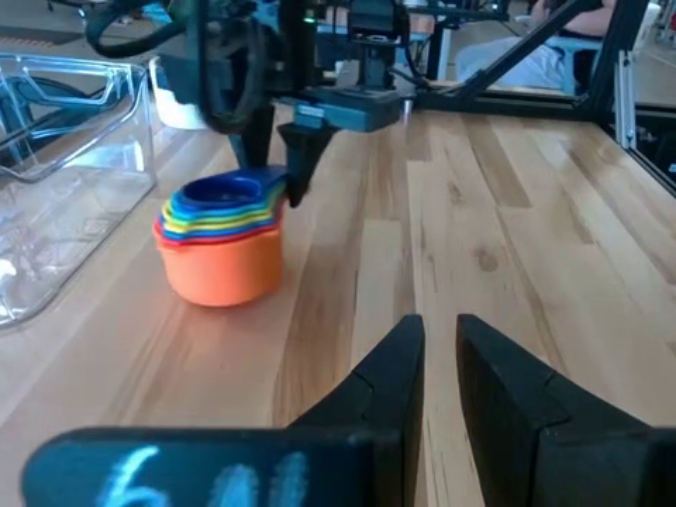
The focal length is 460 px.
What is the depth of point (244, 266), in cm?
30.2
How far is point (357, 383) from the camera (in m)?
0.069
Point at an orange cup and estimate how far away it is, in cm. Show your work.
Pixel: (223, 273)
Edges: (165, 267), (282, 267)
Span in pixels = 282 - 165 = 117 px
Actual span ≈ 7.5 cm
Distance from the camera = focal length * actual span / span in pixels = 460 * 7.5 / 117 = 29.5 cm
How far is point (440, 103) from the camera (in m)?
0.728
